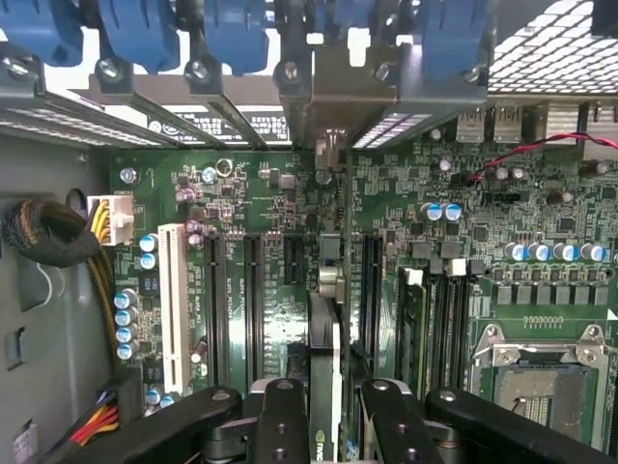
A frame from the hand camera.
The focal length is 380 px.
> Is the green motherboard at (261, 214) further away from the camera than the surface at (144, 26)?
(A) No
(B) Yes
B
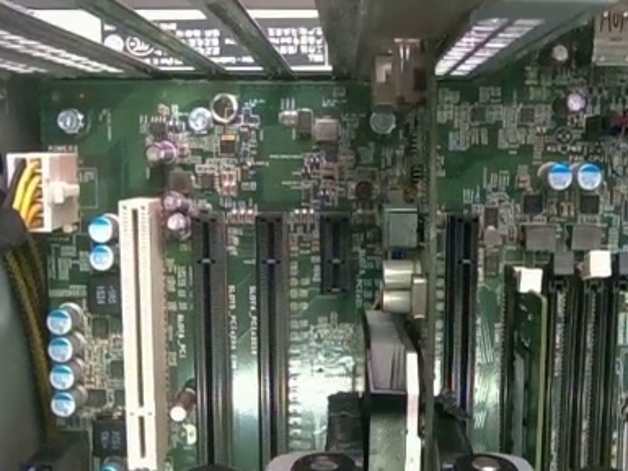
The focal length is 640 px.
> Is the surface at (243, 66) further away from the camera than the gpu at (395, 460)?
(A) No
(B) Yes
B
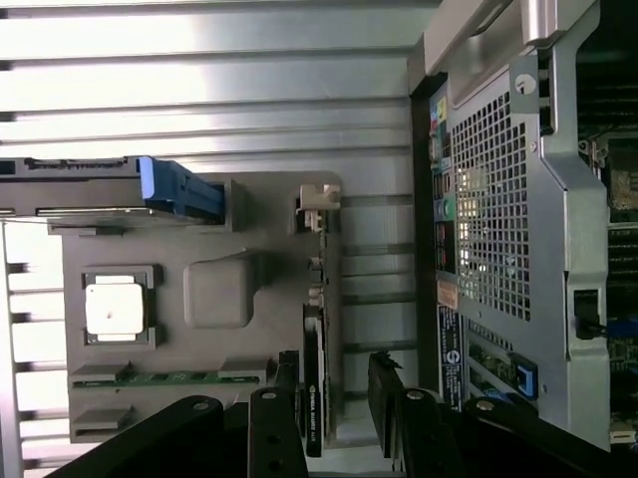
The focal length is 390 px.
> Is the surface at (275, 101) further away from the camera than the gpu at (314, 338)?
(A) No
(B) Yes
B
